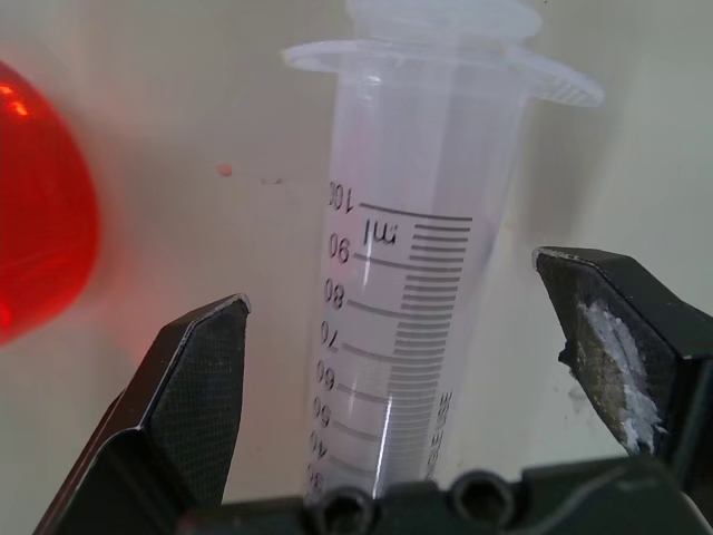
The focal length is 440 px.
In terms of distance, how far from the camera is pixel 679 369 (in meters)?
0.058

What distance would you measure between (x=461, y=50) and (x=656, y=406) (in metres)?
0.063

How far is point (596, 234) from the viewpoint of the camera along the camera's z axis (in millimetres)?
107

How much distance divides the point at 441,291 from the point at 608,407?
0.034 m

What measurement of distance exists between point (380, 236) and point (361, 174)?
0.012 meters

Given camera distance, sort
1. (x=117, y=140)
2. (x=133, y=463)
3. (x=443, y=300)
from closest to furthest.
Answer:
1. (x=133, y=463)
2. (x=443, y=300)
3. (x=117, y=140)

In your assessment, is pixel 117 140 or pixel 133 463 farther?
pixel 117 140

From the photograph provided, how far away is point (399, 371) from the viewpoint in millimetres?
87

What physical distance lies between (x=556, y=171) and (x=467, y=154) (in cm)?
3.9

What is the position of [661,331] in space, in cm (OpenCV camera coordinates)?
(4.3, 0.9, 6.1)

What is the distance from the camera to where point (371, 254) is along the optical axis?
0.267 feet

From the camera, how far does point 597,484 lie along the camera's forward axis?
51 millimetres

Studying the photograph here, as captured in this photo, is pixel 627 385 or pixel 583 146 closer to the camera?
pixel 627 385

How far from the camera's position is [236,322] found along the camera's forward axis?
0.328ft

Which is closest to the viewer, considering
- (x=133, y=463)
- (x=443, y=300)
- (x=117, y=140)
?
(x=133, y=463)

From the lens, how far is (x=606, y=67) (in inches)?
3.69

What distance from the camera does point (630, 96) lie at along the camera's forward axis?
9.6 centimetres

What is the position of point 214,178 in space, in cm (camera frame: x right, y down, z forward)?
(-3.6, -2.3, 11.4)

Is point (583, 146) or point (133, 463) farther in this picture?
point (583, 146)

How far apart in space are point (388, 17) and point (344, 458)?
0.294 ft

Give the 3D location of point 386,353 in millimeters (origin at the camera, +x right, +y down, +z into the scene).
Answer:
(7, 17, 86)

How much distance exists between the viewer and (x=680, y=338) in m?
0.060
